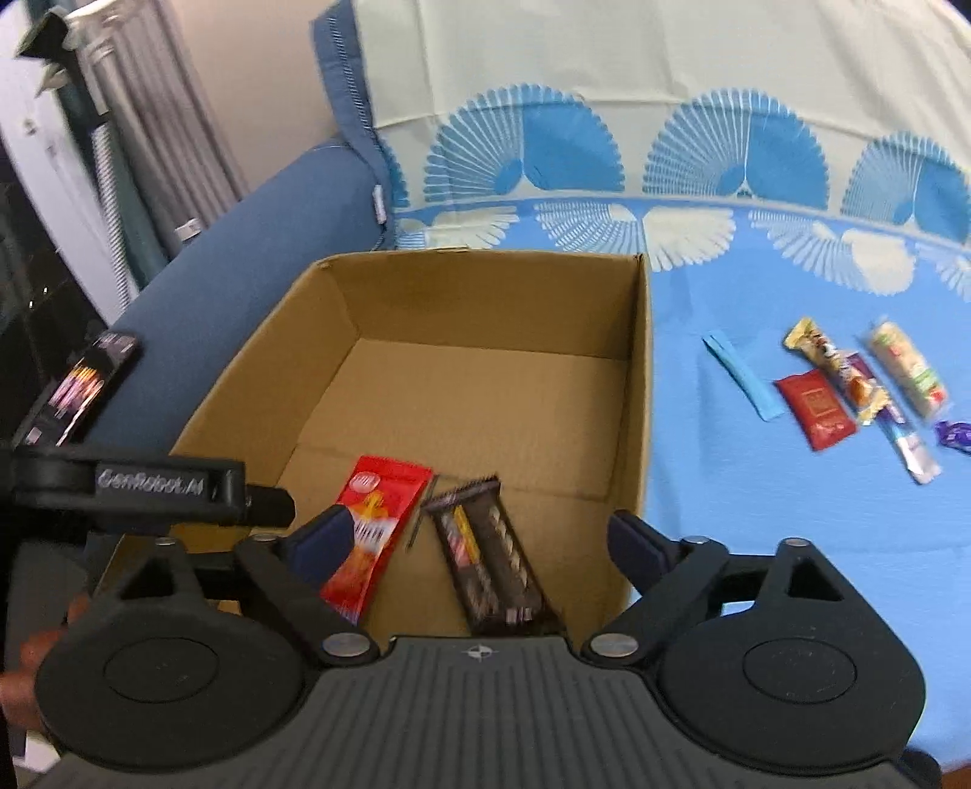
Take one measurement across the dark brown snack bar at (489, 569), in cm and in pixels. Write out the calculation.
True size: about 4.6 cm
Edges: (454, 585), (525, 554)
Size in the image = sqrt((525 - 454)^2 + (585 - 554)^2) = 77 px
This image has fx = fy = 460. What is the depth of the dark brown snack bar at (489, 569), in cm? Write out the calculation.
Depth = focal length * true size / size in the image = 460 * 4.6 / 77 = 27.5 cm
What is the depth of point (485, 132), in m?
0.514
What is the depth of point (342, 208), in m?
0.500
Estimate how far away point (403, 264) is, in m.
0.357
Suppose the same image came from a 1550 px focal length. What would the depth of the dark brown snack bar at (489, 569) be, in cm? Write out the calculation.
Depth = focal length * true size / size in the image = 1550 * 4.6 / 77 = 92.6 cm
